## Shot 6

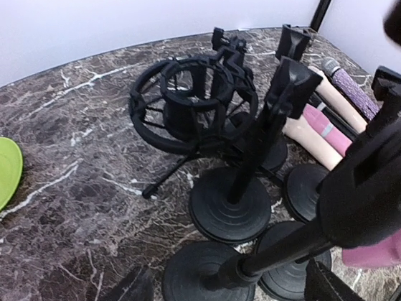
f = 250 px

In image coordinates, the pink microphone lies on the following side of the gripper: right.
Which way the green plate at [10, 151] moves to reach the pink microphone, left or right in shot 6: right.
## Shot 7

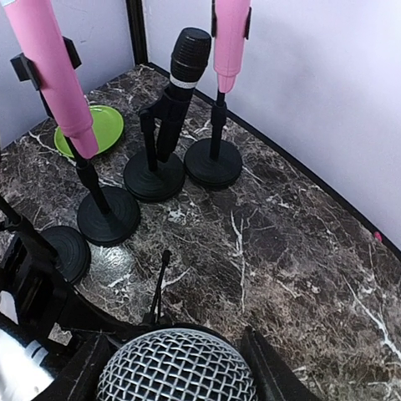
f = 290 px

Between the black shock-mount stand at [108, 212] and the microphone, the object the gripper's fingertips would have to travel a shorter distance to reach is the microphone.
